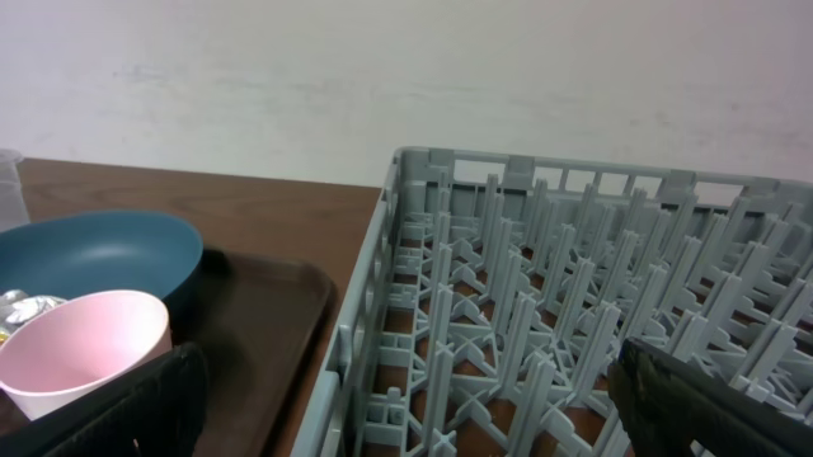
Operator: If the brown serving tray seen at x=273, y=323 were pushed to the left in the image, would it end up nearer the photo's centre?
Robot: no
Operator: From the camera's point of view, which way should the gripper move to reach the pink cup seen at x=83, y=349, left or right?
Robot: left
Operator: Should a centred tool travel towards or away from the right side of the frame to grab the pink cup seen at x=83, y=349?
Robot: away from
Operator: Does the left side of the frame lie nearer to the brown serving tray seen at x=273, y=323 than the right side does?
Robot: yes
